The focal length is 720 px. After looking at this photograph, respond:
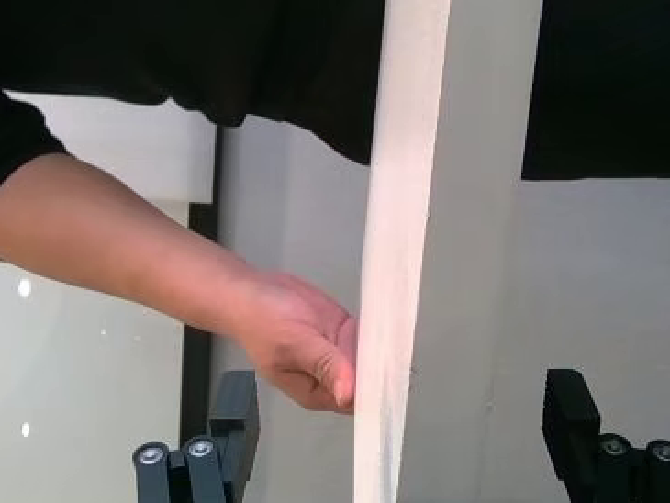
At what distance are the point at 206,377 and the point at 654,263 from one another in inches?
35.55

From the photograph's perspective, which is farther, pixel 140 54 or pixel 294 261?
pixel 294 261

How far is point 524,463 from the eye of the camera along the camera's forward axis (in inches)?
59.24

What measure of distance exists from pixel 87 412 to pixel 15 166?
40.59 inches

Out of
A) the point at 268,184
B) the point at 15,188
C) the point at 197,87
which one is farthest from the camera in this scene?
the point at 268,184

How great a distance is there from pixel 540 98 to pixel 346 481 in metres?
1.098

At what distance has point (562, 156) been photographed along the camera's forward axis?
0.629 meters

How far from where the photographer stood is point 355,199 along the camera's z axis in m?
1.342

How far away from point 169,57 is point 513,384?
110.7 cm

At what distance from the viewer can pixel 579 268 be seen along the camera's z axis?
1396 mm

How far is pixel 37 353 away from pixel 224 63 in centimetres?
103.1

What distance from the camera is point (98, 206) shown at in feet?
1.643

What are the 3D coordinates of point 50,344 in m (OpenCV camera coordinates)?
(-0.543, 0.176, 1.401)

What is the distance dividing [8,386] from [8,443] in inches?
4.78

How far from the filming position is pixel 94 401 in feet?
4.707

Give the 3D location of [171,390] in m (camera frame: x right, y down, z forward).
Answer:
(-0.318, 0.269, 1.432)

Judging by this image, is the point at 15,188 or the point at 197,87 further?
the point at 197,87

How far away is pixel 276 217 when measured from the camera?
1344mm

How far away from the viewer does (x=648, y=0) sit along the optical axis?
573 millimetres

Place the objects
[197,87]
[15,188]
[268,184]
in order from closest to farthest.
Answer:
[15,188] → [197,87] → [268,184]

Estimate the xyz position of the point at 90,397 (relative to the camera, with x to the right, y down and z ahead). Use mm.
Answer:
(-475, 283, 1432)

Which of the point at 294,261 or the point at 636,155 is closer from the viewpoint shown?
the point at 636,155

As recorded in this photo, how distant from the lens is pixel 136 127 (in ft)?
4.190
